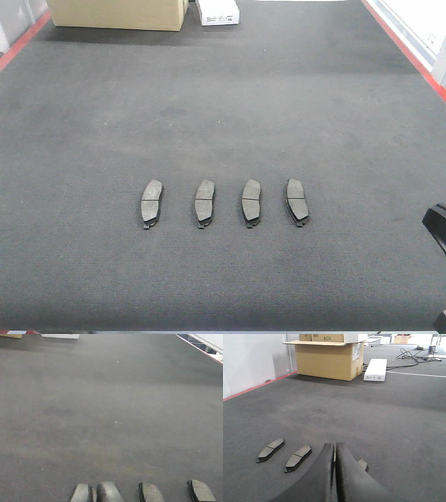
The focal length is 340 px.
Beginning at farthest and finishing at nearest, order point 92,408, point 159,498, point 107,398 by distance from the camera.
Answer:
1. point 107,398
2. point 92,408
3. point 159,498

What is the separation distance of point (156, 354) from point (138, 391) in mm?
403

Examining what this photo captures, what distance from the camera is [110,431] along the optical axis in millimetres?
684

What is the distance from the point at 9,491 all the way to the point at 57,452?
12.7 centimetres

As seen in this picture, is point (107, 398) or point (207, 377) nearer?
point (107, 398)

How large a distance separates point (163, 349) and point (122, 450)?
32.33 inches

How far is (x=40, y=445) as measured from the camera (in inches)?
23.06

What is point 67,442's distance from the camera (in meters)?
0.61

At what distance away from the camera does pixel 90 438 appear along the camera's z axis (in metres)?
0.65

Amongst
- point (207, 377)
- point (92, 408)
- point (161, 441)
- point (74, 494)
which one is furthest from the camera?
point (207, 377)

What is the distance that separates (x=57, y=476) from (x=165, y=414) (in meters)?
0.37

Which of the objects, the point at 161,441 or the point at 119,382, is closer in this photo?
the point at 161,441

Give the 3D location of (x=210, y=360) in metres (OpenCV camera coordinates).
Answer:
(0.386, -0.225, 1.349)

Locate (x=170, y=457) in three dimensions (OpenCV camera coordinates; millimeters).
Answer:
(110, 75, 644)

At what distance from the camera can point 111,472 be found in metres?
0.56

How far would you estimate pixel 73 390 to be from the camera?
0.82m

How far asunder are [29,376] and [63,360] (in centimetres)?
18.9

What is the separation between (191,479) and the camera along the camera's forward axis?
0.60 m

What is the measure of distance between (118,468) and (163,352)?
846 mm

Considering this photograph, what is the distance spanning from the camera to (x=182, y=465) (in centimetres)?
63.1

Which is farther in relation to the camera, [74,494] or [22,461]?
[22,461]

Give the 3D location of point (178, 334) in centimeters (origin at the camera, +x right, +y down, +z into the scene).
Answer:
(32.8, -40.8, 167.5)

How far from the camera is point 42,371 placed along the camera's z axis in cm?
88.8
